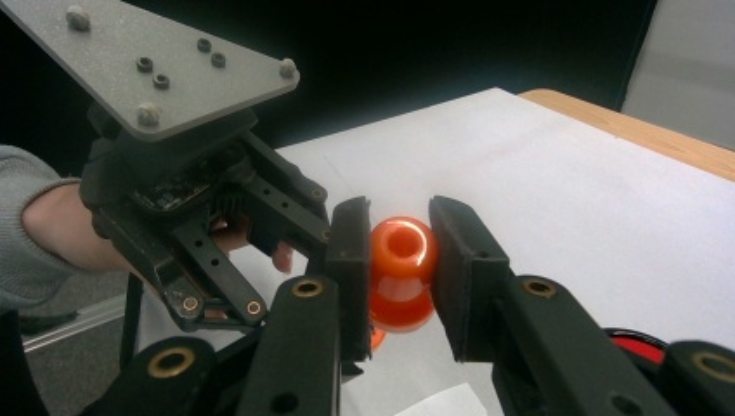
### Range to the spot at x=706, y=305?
0.237 m

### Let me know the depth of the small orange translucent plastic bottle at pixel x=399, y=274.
0.091 m

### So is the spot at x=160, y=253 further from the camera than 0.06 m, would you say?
yes

